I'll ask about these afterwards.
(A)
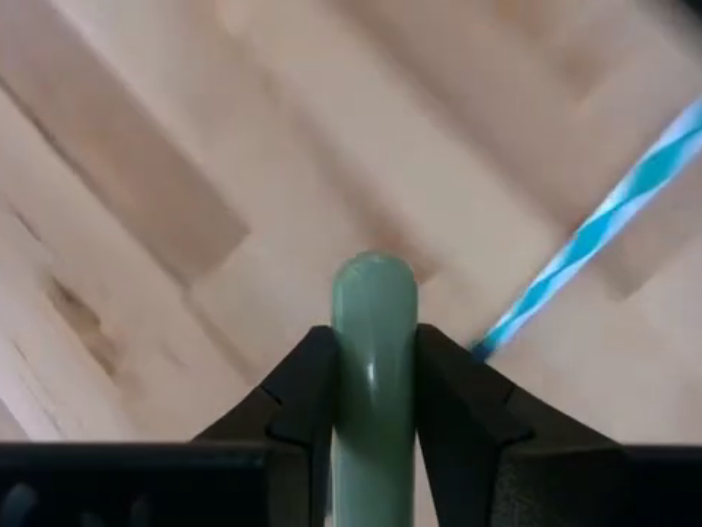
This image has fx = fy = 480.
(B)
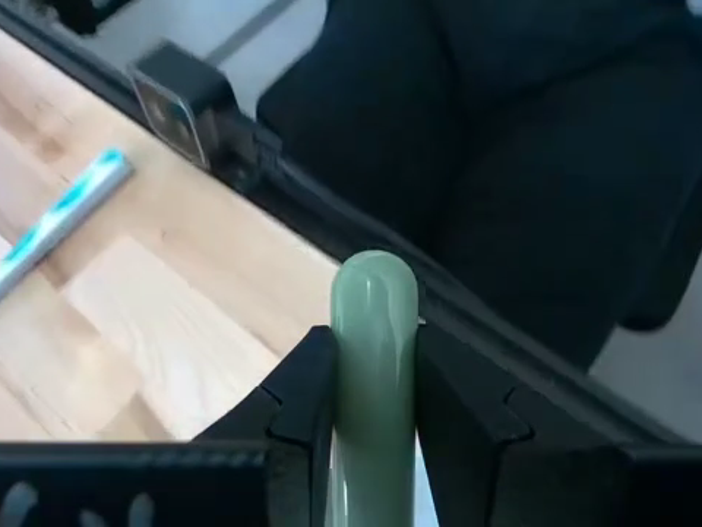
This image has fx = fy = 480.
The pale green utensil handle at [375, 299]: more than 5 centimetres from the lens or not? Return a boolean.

true

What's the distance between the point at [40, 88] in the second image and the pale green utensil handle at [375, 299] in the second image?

29.5 centimetres

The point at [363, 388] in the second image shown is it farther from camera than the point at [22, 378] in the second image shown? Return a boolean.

false

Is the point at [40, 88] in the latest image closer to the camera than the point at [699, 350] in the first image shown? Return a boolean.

false

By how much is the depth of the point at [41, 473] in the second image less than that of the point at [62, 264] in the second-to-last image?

14.6 centimetres

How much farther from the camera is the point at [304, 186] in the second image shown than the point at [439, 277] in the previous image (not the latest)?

4.7 centimetres

